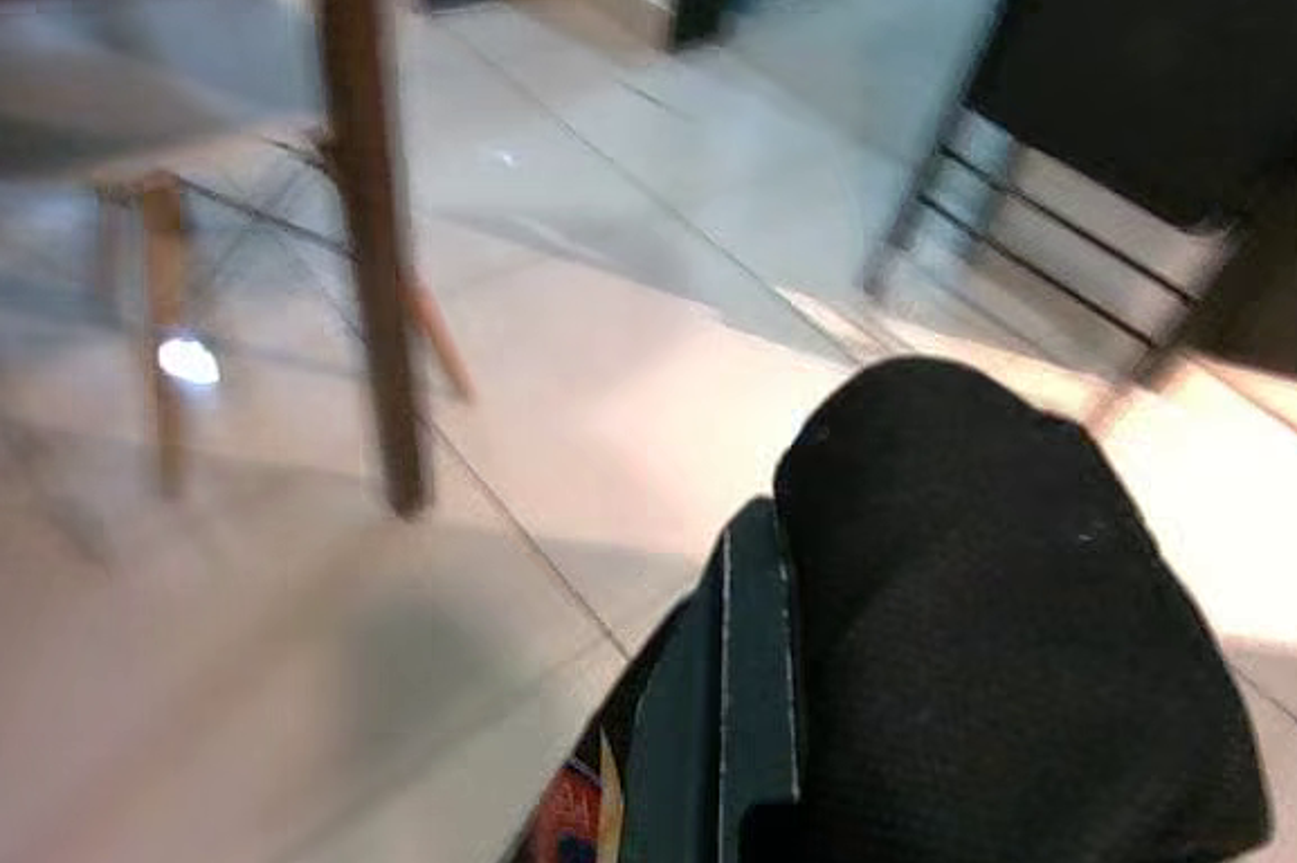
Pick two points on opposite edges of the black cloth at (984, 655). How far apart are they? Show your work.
Physical size ≈ 3.8 cm
Edges: (799, 652), (1222, 660)
Apparent size = √((1222 - 799)² + (660 - 652)²) = 423 px
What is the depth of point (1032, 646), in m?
0.077
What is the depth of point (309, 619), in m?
0.928
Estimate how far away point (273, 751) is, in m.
0.849
